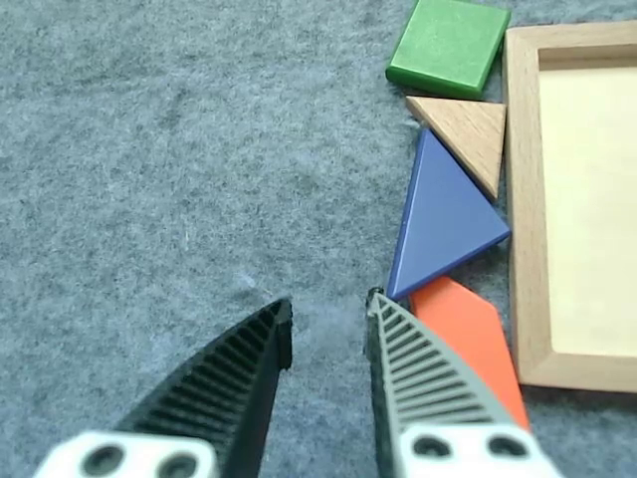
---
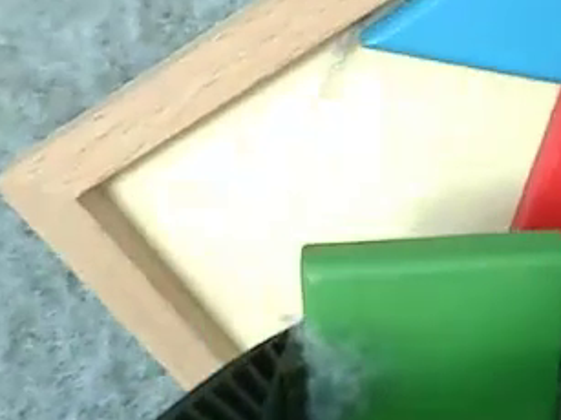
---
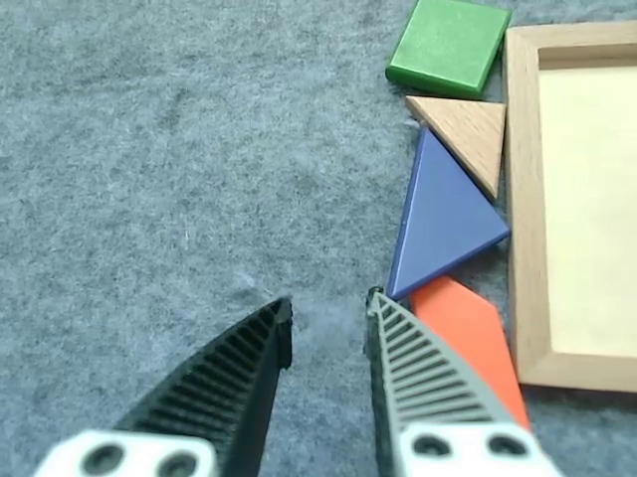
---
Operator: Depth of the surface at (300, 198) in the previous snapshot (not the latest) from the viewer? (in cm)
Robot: 14.4 centimeters.
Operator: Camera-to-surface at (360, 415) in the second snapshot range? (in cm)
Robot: 12.4 centimeters.
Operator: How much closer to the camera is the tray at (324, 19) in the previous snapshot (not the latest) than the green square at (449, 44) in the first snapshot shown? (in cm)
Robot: 3.6 centimeters.
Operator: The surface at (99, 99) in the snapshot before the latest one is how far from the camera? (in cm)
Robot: 14.2 centimeters.
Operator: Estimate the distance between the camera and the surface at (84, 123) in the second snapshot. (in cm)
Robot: 13.6 centimeters.
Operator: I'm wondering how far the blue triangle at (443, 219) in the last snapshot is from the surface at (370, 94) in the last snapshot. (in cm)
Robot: 6.1 centimeters.
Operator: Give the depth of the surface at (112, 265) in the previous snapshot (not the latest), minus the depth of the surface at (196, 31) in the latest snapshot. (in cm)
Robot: -4.9 centimeters.
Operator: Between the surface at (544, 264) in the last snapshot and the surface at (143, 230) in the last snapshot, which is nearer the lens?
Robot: The surface at (544, 264) in the last snapshot.
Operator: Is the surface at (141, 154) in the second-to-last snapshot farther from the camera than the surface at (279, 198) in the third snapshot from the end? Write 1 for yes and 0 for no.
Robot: 0
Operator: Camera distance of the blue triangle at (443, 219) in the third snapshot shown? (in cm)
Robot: 14.3 centimeters.
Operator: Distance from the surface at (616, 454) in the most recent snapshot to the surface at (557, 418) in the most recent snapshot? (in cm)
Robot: 1.8 centimeters.
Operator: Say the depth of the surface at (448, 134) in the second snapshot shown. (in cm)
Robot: 13.6 centimeters.
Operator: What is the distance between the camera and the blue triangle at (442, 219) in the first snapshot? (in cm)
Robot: 14.3 centimeters.
